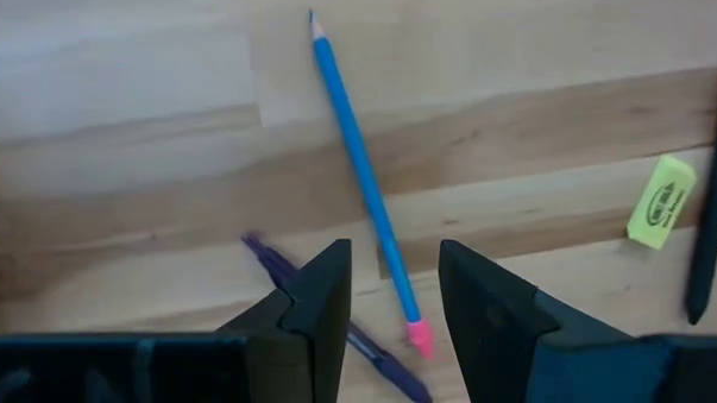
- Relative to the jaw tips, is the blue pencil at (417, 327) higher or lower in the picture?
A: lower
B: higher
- A
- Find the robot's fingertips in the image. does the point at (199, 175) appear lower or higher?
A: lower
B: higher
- B
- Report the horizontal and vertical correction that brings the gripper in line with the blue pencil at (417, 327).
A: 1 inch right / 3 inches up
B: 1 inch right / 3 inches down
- B
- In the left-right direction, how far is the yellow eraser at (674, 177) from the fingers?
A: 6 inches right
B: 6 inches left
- A
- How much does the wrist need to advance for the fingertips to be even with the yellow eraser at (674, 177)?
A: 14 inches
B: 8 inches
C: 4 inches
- C
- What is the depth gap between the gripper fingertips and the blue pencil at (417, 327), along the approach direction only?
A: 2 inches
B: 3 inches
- B
